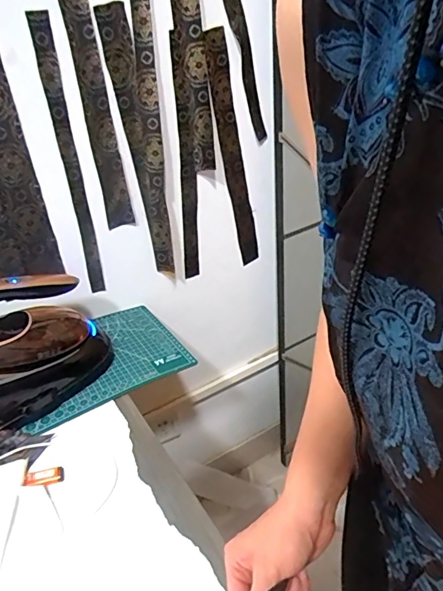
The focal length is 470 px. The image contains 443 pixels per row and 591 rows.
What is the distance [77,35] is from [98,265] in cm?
36.4

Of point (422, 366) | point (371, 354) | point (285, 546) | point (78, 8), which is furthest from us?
point (78, 8)

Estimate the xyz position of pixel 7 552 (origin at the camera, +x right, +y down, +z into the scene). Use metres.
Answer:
(-0.246, 0.295, 0.509)

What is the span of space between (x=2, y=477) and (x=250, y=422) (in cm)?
88.5

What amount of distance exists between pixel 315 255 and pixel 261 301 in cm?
17.7

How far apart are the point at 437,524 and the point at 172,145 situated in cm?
72.3

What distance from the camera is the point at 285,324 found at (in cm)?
115.2

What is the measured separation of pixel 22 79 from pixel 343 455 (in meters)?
0.639

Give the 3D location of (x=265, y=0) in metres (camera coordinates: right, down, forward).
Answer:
(0.073, -0.500, 0.818)

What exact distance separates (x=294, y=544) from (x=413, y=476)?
0.196 m

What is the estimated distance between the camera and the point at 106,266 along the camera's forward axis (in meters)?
0.862

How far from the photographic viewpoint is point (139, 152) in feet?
2.620

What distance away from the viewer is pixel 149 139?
2.600ft

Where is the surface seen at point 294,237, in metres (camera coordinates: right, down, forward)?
(0.157, -0.125, 1.034)

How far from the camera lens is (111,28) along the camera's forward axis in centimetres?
69.6

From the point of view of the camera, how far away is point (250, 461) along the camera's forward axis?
1440 millimetres

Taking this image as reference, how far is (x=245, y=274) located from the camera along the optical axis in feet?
3.548

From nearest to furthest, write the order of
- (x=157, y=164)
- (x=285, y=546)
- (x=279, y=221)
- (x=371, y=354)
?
(x=371, y=354) < (x=285, y=546) < (x=157, y=164) < (x=279, y=221)

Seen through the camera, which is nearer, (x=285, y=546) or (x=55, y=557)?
(x=285, y=546)

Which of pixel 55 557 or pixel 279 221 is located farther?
pixel 279 221

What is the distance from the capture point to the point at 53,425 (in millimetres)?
677

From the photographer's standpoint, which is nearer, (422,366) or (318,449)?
(422,366)

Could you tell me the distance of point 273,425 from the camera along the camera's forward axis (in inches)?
56.50
